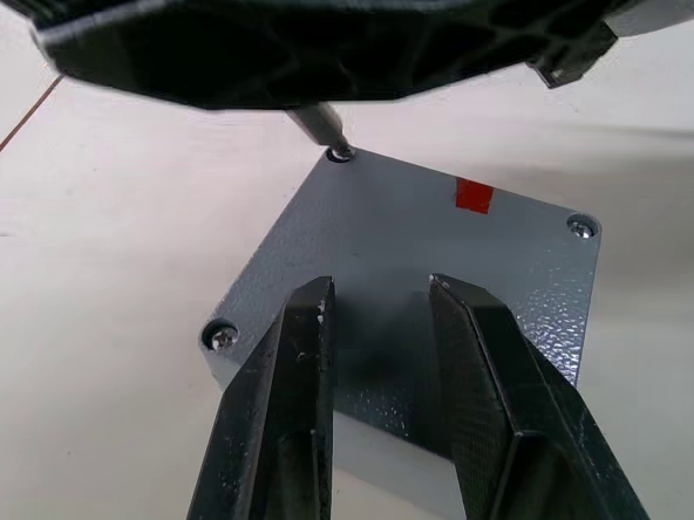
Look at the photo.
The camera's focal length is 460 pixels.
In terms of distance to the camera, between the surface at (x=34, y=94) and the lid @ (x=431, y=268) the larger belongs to the surface at (x=34, y=94).
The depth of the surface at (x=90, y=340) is 6.3 inches.
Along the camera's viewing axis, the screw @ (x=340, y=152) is 5.0 inches out.
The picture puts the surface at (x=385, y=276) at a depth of 4.2 inches.
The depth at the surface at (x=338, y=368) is 3.6 inches.
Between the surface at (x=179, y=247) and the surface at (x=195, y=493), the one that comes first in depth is the surface at (x=195, y=493).
